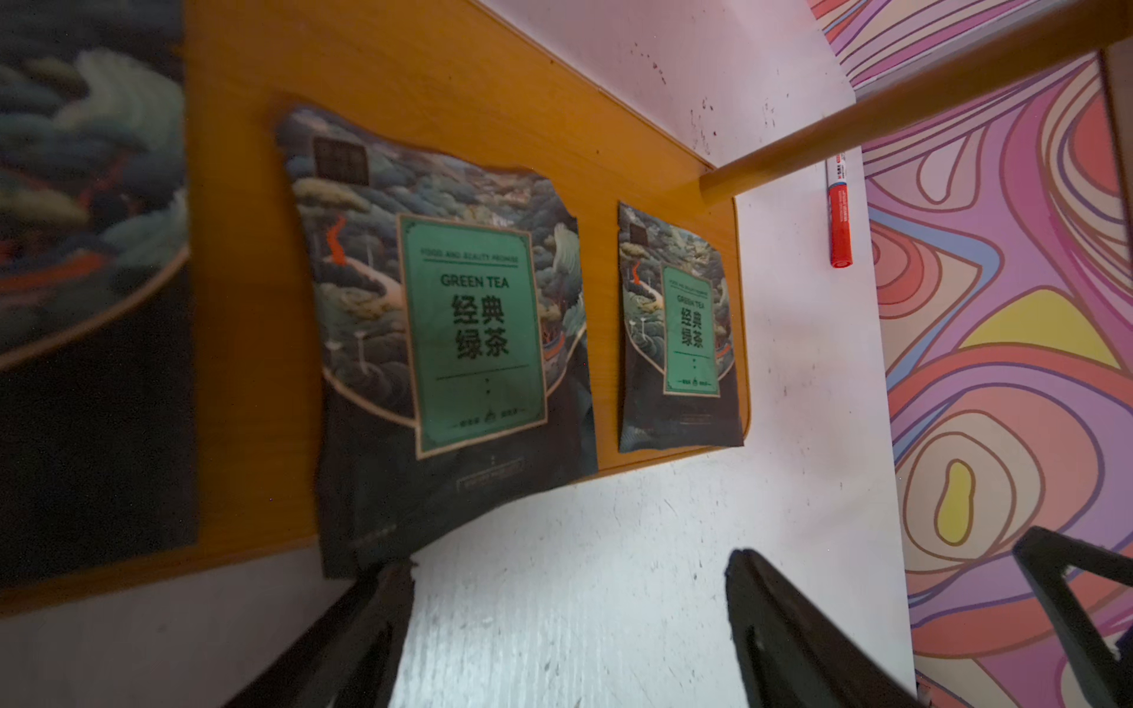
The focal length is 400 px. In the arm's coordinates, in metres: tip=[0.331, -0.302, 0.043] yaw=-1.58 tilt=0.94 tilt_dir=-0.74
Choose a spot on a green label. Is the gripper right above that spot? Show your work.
Green label: pixel (466, 266)
Going straight down, the gripper lands at: (500, 544)
Offset right in the image ≈ -0.025 m
Offset up in the image ≈ 0.069 m
Image right, in the arm's axes = (cos(yaw), sin(yaw)) = (cos(-1.58), sin(-1.58)) = (-0.009, -1.000)
Image up, in the arm's axes = (-sin(yaw), cos(yaw)) = (1.000, -0.009)
Move = offset right × image right + offset up × image up = -0.025 × (-0.009, -1.000) + 0.069 × (1.000, -0.009) = (0.069, 0.024) m
Goal = tip + move = (0.331, -0.302) + (0.069, 0.024) = (0.400, -0.278) m
Distance to move = √(0.069² + 0.024²) = 0.073 m
Lined up (within 0.02 m)? 0.073 ≥ 0.02, so no
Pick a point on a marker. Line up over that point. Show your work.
Marker: pixel (840, 178)
Going straight down, the gripper lands at: (500, 544)
Offset right in the image ≈ 0.358 m
Offset up in the image ≈ 0.247 m
Image right, in the arm's axes = (cos(yaw), sin(yaw)) = (cos(-1.58), sin(-1.58)) = (-0.009, -1.000)
Image up, in the arm's axes = (-sin(yaw), cos(yaw)) = (1.000, -0.009)
Move = offset right × image right + offset up × image up = 0.358 × (-0.009, -1.000) + 0.247 × (1.000, -0.009) = (0.244, -0.360) m
Goal = tip + move = (0.331, -0.302) + (0.244, -0.360) = (0.575, -0.662) m
Distance to move = √(0.244² + (-0.360)²) = 0.435 m
Already lined up (within 0.02 m)? 0.435 ≥ 0.02, so no
